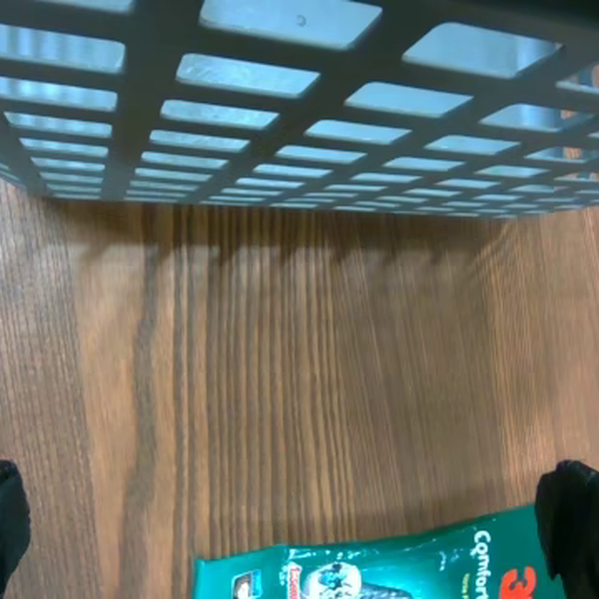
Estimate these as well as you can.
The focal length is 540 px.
Input: How far away from the viewer does the green packet sit, in centimeters? Reply in plain English.
Output: The camera is separated from the green packet by 34.5 cm.
Input: Right or left: which way to slide the gripper toward the green packet? Reply in plain English.
Output: For alignment with the green packet, the direction of travel is right.
Input: For the green packet, give the up-or-down offset from the gripper's boresight in the wrist image. Answer in centimeters. Reply in plain English.
Output: According to the wrist camera, the green packet sits relative to the claw's center line at 22.9 cm down.
